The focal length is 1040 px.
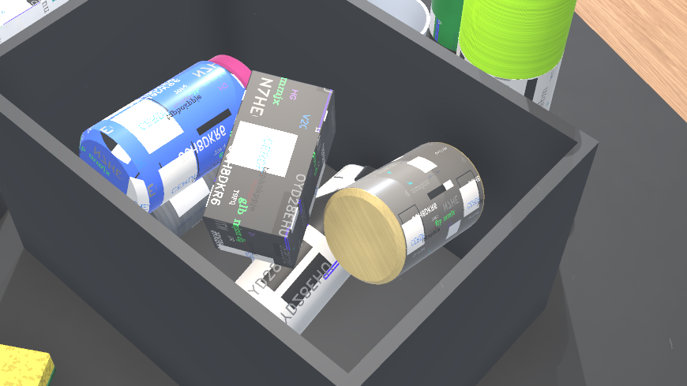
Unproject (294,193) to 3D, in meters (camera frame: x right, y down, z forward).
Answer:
(-0.033, 0.001, 0.713)

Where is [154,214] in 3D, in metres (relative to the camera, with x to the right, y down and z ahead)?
(-0.158, 0.018, 0.868)

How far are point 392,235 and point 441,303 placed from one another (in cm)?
9.0

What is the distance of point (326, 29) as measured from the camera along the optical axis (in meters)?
0.845

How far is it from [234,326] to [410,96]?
258 mm

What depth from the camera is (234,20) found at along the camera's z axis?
3.074 feet

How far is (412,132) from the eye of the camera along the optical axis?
84.9 centimetres

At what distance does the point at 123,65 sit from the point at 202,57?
0.099 meters

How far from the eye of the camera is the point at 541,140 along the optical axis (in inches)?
29.24

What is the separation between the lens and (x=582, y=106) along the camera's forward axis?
3.397 ft

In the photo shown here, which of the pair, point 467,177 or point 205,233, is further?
point 205,233

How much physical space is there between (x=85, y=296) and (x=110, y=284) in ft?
0.285

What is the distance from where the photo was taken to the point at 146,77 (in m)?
0.906

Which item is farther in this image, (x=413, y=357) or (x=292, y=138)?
(x=292, y=138)

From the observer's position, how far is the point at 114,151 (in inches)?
30.43

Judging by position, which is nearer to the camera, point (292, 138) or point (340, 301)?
point (292, 138)

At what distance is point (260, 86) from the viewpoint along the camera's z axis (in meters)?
0.741
